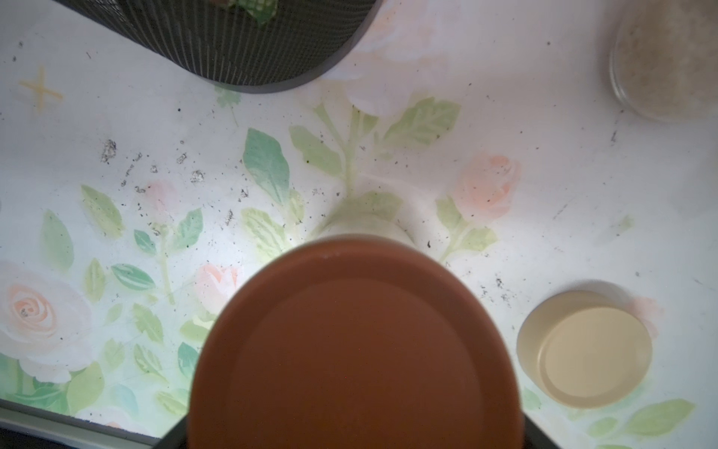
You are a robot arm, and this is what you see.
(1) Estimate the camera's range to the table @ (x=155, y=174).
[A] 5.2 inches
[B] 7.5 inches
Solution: [B] 7.5 inches
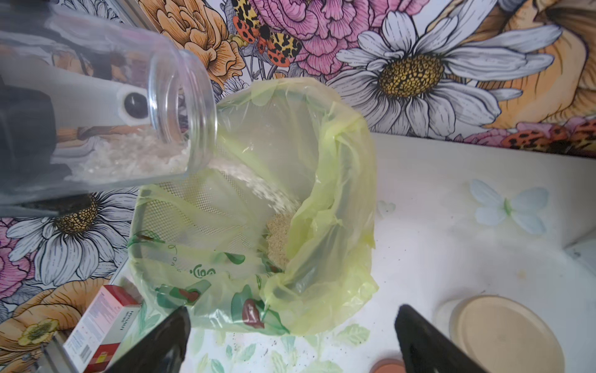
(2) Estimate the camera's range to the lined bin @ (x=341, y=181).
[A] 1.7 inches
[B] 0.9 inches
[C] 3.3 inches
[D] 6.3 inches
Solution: [D] 6.3 inches
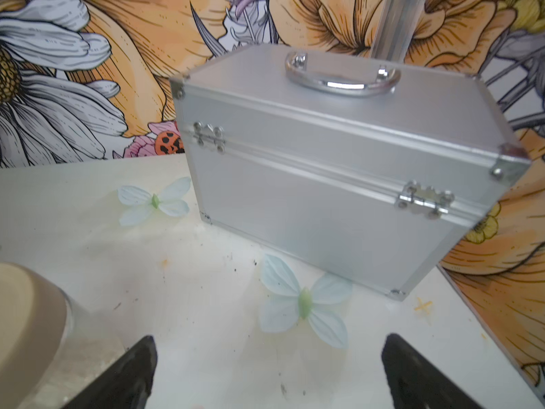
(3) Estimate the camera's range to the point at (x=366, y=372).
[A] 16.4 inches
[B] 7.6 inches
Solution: [B] 7.6 inches
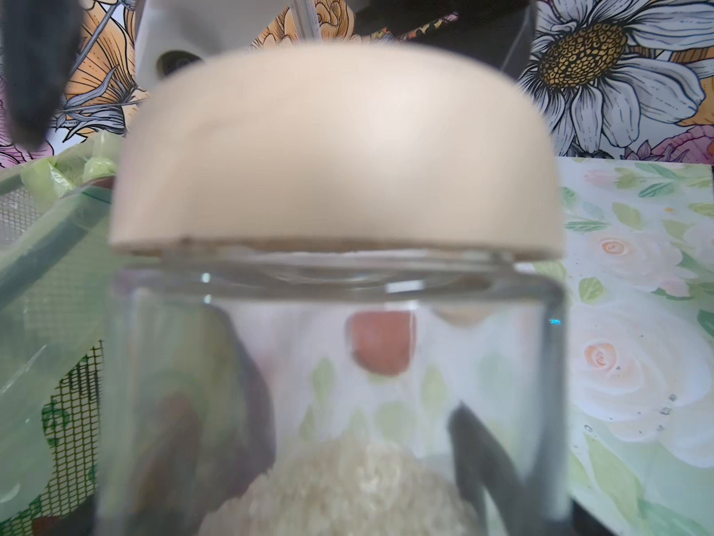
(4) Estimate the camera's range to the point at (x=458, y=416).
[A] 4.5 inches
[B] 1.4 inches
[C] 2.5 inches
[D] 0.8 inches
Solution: [C] 2.5 inches
